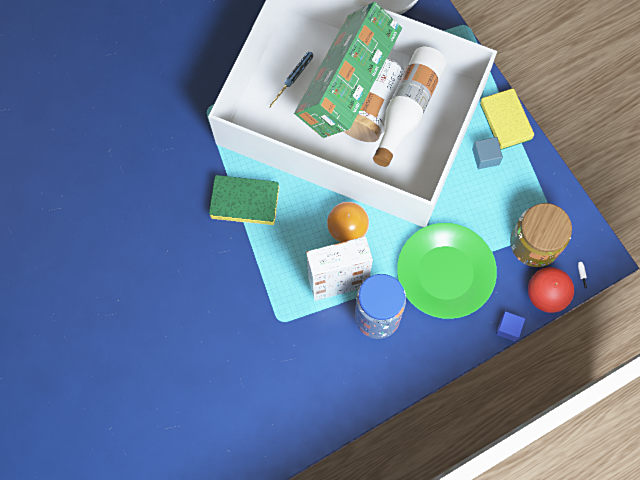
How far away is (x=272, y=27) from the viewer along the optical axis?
1780 mm

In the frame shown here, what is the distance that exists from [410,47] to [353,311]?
1.605ft

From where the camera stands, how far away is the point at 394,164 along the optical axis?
1727mm

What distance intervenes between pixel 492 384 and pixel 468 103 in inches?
31.78

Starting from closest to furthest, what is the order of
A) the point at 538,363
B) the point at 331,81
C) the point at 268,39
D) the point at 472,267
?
the point at 331,81, the point at 472,267, the point at 268,39, the point at 538,363

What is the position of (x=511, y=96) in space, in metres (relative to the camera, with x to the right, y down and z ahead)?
(0.340, -0.255, 1.738)

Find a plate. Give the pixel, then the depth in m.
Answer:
(447, 270), 1.669 m

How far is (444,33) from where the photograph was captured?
5.478ft

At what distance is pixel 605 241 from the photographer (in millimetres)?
1687

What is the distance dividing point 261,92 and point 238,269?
0.331 metres

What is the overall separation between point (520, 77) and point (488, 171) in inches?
34.74

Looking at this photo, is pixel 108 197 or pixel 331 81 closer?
pixel 331 81

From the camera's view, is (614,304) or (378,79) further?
(614,304)

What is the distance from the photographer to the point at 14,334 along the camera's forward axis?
5.415ft

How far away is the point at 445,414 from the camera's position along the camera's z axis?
2.280 metres

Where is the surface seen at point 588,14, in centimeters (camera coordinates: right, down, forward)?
(70.6, -59.3, 257.6)

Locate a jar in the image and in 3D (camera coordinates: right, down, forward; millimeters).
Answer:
(541, 234), at (359, -9, 1589)

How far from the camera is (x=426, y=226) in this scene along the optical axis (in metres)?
1.675

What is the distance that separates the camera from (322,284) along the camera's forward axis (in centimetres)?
156.5
